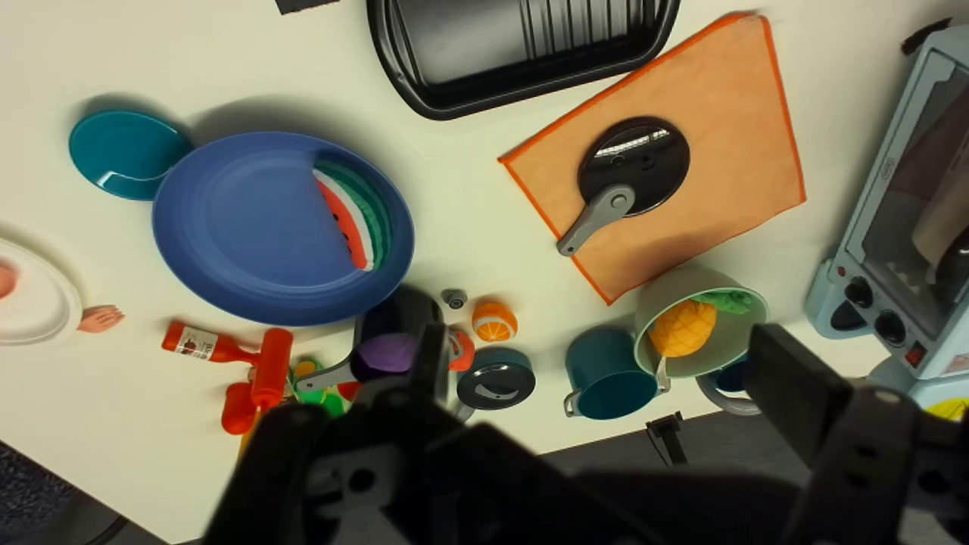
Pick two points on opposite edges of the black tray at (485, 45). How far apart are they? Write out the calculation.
Actual size ≈ 23.6 cm
Edges: (380, 60), (649, 60)
Apparent size = 649 - 380 = 269 px
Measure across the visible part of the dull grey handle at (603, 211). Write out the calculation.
Actual size ≈ 10.8 cm
Edges: (557, 244), (633, 190)
Apparent size = √((633 - 557)² + (244 - 190)²) = 93 px
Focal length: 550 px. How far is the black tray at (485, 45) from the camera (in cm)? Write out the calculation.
Depth = focal length · actual size / apparent size = 550 · 23.6 / 269 = 48.3 cm
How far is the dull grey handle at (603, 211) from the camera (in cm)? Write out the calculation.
Depth = focal length · actual size / apparent size = 550 · 10.8 / 93 = 63.9 cm
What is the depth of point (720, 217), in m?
0.672
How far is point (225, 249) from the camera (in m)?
0.595
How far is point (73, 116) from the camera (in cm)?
48.4
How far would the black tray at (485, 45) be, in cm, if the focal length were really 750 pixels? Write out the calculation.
Depth = focal length · actual size / apparent size = 750 · 23.6 / 269 = 65.8 cm
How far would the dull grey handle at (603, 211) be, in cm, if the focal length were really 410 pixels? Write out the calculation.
Depth = focal length · actual size / apparent size = 410 · 10.8 / 93 = 47.6 cm
